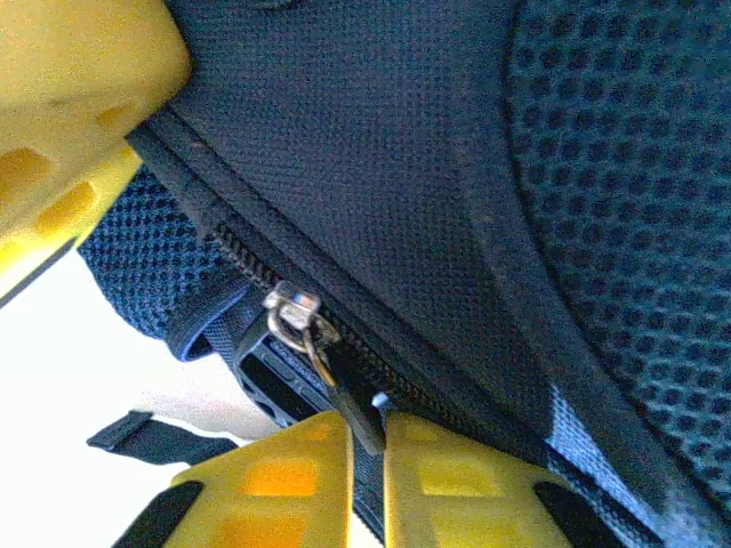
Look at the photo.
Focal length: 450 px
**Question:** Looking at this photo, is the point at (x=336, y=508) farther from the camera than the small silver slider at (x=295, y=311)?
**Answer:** nope

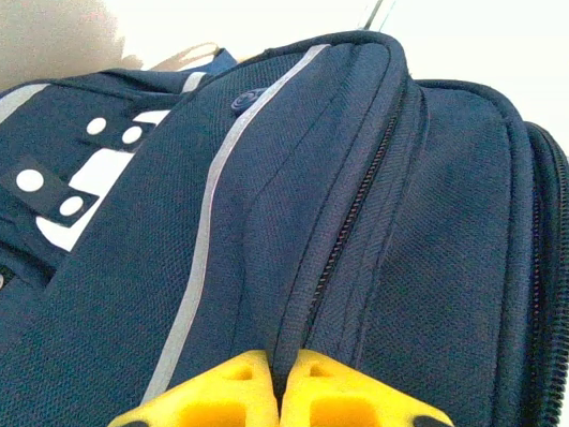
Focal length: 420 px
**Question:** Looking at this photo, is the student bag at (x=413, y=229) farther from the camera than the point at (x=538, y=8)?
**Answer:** nope

